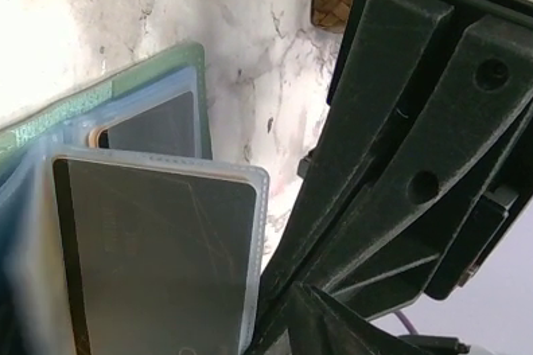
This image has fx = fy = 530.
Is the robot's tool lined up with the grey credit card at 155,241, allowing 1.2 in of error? yes
